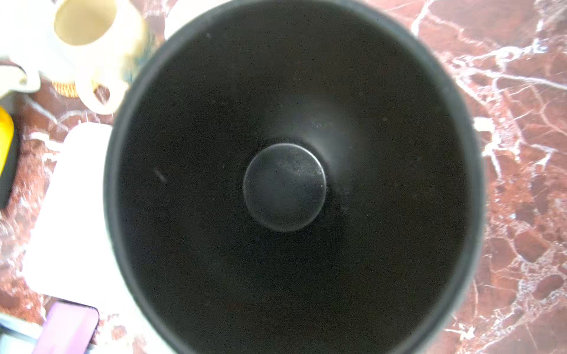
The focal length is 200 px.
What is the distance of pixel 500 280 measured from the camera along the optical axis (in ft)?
0.77

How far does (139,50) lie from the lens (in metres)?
0.25

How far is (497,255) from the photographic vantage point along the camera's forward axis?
0.24 m

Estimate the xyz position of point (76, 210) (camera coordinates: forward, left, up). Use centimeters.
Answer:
(29.0, 28.9, -4.3)

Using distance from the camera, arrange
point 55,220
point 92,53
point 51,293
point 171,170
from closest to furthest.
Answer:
point 171,170
point 92,53
point 51,293
point 55,220

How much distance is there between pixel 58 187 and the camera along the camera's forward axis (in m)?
0.29

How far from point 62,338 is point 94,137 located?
0.834 ft

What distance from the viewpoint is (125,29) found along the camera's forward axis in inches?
9.13

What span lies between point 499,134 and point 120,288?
0.54 meters

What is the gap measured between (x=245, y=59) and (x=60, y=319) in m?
0.39

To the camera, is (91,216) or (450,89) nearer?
(450,89)

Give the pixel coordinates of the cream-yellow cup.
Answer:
[91, 37]

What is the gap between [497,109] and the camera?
26.9cm

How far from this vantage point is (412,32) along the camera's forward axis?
11.77 inches

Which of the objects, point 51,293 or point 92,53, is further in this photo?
point 51,293

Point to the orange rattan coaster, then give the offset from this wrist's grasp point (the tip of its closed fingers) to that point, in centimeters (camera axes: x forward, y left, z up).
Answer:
(64,88), offset (23.2, 34.4, 18.8)

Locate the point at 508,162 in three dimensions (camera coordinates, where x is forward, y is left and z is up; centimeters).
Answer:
(25.6, -29.9, 1.8)

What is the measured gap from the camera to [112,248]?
47 mm

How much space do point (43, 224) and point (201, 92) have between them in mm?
387
